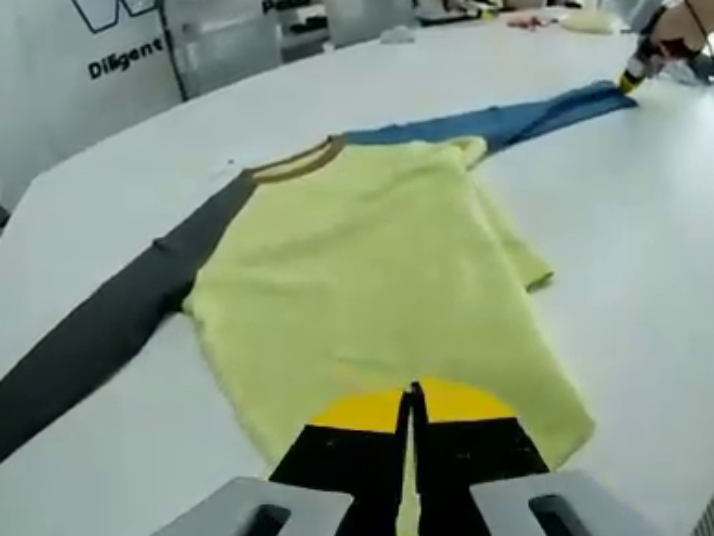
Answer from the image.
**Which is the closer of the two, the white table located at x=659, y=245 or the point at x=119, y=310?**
The nearer one is the white table located at x=659, y=245.

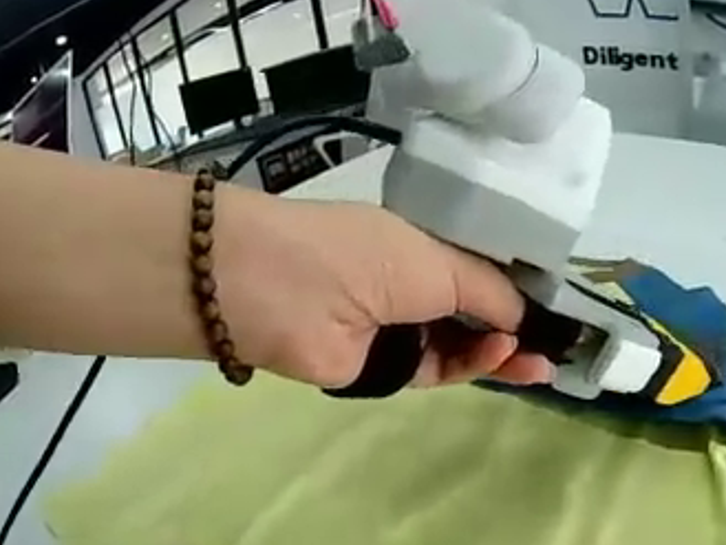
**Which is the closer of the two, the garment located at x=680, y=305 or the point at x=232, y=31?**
The nearer one is the garment located at x=680, y=305.

